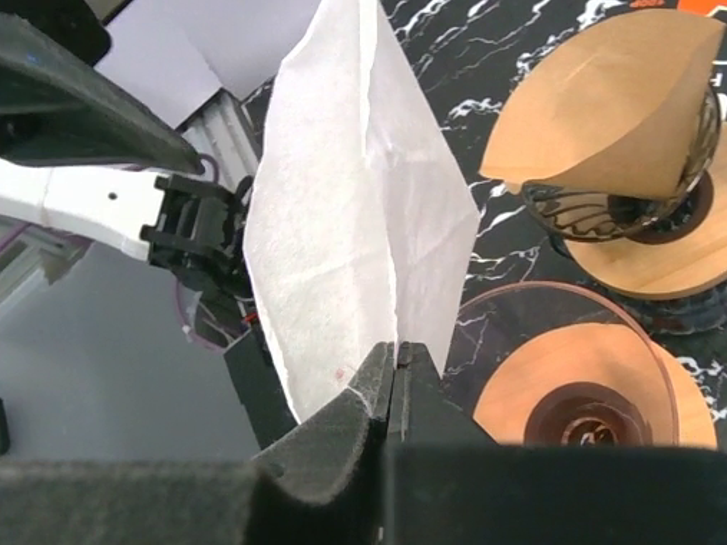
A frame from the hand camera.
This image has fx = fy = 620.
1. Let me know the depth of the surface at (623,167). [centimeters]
27.2 centimeters
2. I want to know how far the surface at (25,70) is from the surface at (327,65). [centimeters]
10.2 centimeters
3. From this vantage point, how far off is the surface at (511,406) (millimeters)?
317 millimeters
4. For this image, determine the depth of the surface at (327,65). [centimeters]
12.6 centimeters
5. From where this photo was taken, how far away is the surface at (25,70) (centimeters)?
18.0 centimeters
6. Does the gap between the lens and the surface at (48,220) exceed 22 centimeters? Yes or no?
yes
